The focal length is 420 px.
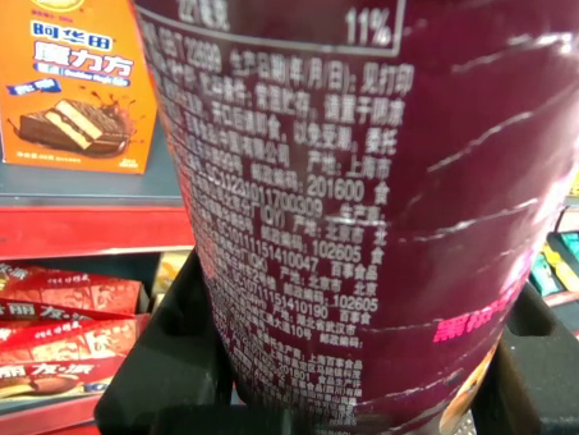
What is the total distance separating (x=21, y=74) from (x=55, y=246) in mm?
123

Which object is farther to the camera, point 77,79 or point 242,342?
point 77,79

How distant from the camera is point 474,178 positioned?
0.149 feet

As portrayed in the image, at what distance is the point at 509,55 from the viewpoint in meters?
0.038

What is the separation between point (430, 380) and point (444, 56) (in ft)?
0.175

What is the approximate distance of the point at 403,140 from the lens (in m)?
0.043

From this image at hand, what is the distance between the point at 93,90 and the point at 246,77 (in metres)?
0.297

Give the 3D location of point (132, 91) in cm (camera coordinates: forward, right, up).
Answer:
(31.0, -11.4, 9.2)

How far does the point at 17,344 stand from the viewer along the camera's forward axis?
0.491m

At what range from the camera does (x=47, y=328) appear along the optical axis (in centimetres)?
50.8

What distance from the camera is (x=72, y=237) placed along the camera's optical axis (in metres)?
0.328

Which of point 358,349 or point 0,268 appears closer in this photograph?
point 358,349

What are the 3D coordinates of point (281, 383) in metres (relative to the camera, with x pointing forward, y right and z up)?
(0.072, -0.001, -0.029)

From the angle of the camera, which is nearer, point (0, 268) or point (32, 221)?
point (32, 221)

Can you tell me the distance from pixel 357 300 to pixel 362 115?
2.6cm

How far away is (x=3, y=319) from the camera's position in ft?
1.657

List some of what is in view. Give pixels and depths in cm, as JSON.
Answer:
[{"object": "orange carton", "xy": [70, 82], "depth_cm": 29.0}]

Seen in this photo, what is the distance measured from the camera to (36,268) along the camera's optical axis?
0.540 metres
